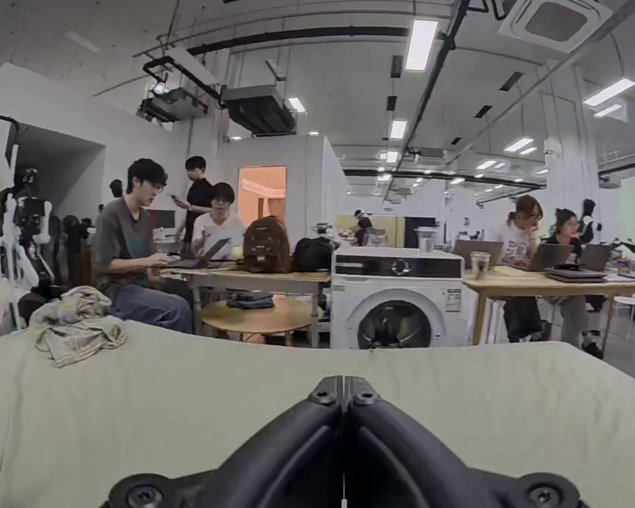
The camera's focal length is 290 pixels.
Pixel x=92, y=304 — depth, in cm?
81.2 centimetres

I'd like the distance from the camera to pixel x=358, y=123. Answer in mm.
7250 millimetres

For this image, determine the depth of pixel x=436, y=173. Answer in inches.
286.0 inches

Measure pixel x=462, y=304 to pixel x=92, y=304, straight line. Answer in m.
1.489 metres

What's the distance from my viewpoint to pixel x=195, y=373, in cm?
66.6 centimetres

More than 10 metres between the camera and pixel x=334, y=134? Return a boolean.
False

